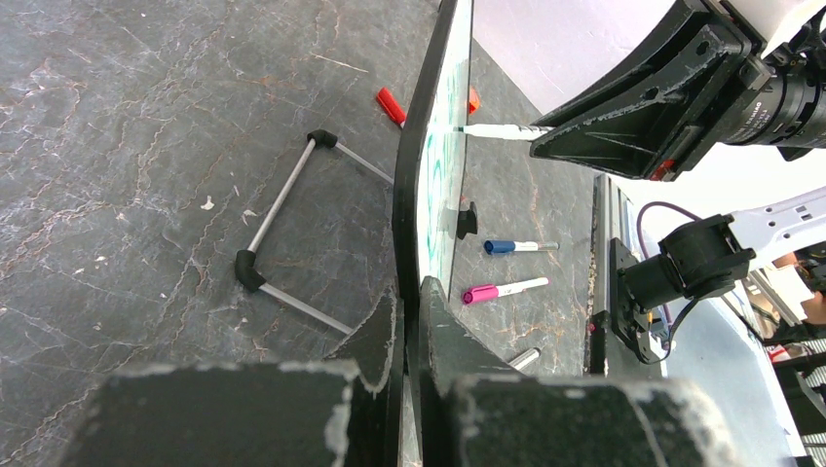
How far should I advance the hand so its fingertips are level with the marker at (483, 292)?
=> 4.6 in
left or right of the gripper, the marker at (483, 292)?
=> Right
